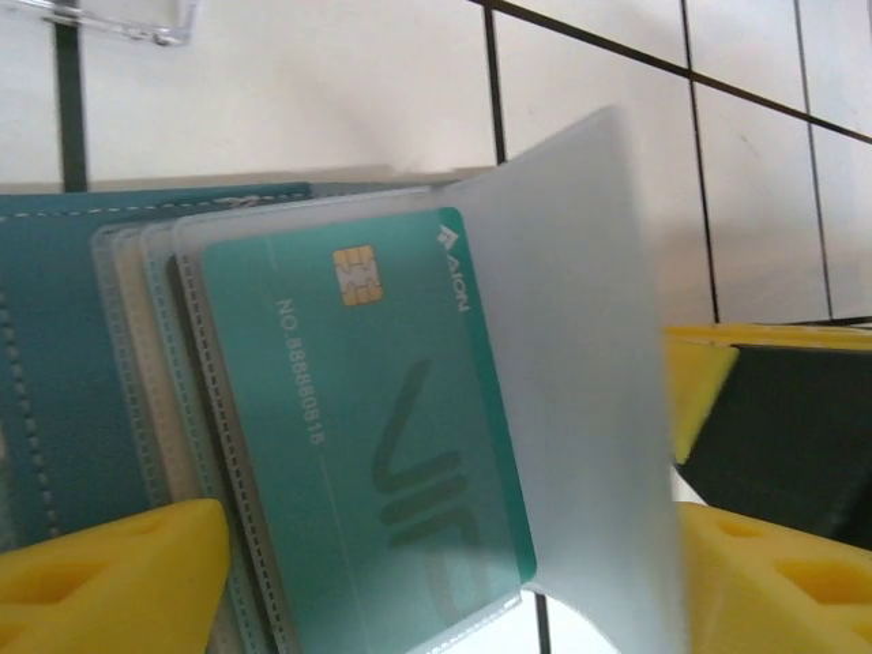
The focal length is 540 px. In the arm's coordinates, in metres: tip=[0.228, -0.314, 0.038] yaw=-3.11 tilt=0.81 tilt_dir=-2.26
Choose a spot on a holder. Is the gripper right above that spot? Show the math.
Holder: at (368, 424)
Spot straight below the gripper: (386, 506)
Gap right in the image ≈ -0.004 m
Gap up in the image ≈ 0.016 m
Image right, in the arm's axes = (cos(yaw), sin(yaw)) = (cos(-3.11), sin(-3.11)) = (-1.000, -0.032)
Image up, in the arm's axes = (-sin(yaw), cos(yaw)) = (0.032, -1.000)
Move = gap right × image right + gap up × image up = -0.004 × (-1.000, -0.032) + 0.016 × (0.032, -1.000) = (0.005, -0.016) m
New position = tip + move = (0.228, -0.314) + (0.005, -0.016) = (0.233, -0.330) m
Distance to move = √(0.005² + (-0.016)²) = 0.017 m
Lined up (within 0.02 m)? 0.017 < 0.02, so yes
